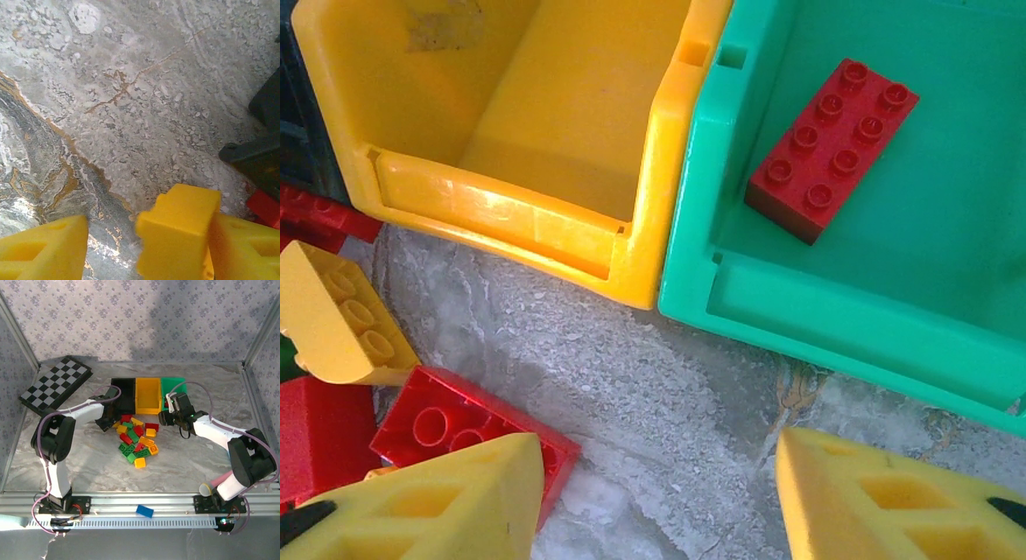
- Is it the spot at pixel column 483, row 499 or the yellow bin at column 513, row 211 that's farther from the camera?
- The yellow bin at column 513, row 211
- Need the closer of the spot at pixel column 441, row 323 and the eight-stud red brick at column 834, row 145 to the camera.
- The eight-stud red brick at column 834, row 145
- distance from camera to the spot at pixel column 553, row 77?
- ~20.7 centimetres
